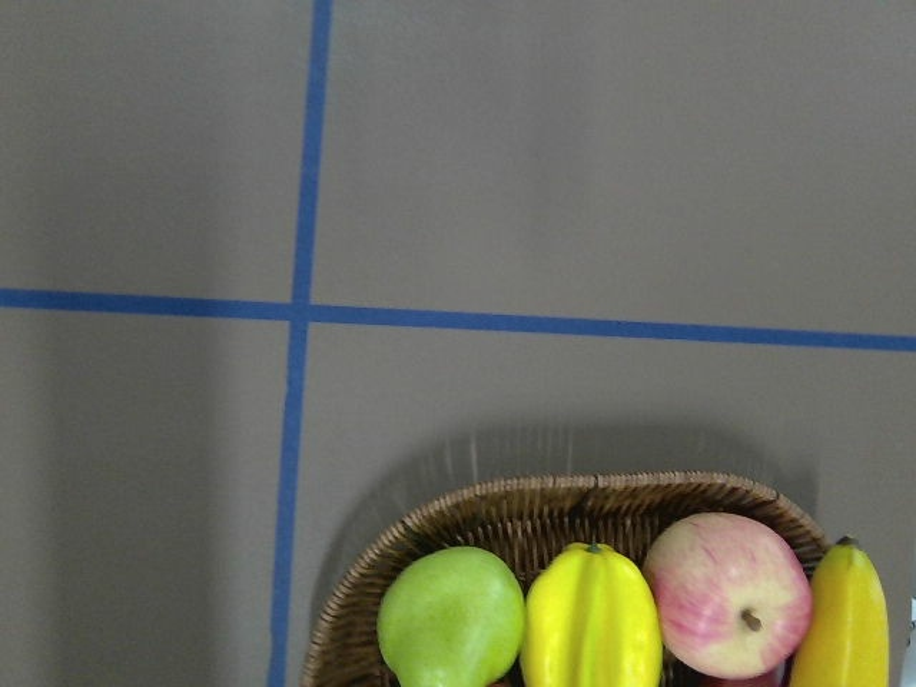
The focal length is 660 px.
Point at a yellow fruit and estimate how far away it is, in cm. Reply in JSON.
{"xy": [591, 624], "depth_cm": 32.6}
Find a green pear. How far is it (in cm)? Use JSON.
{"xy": [445, 619], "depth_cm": 31.9}
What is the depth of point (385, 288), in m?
0.367
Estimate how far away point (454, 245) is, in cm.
37.2
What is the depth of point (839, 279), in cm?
40.8
